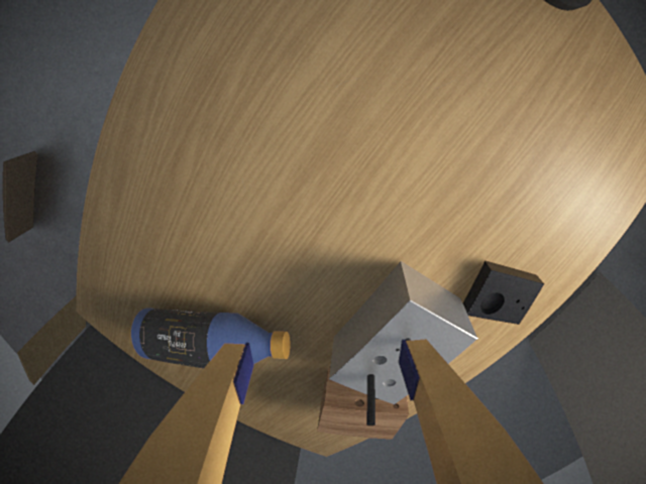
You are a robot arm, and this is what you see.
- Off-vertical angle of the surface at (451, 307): 0°
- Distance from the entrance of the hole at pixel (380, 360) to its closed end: 0.2 inches
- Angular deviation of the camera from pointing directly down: 27°
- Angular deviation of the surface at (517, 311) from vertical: 89°
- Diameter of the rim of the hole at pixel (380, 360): 0.5 inches
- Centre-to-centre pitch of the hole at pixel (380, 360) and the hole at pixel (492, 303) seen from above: 4.9 inches
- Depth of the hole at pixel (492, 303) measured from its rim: 0.4 inches
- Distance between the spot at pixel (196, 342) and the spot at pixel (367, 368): 7.0 inches
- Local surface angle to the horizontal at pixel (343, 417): 0°
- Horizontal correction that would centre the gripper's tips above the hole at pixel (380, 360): 5.5 inches
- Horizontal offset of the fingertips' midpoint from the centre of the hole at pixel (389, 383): 7.0 inches
